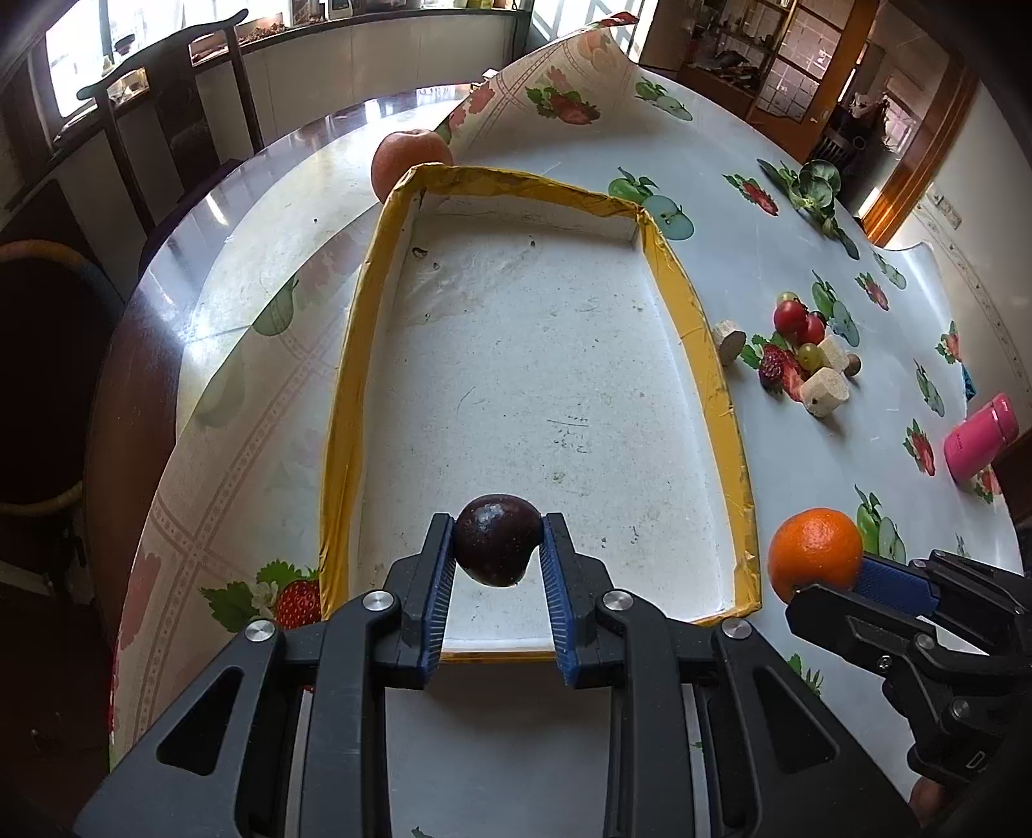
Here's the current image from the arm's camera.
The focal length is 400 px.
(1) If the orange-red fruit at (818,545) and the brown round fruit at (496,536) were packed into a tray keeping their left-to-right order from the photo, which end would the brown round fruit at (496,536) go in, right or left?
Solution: Left.
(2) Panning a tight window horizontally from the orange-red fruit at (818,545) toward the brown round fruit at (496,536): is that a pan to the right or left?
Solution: Left.
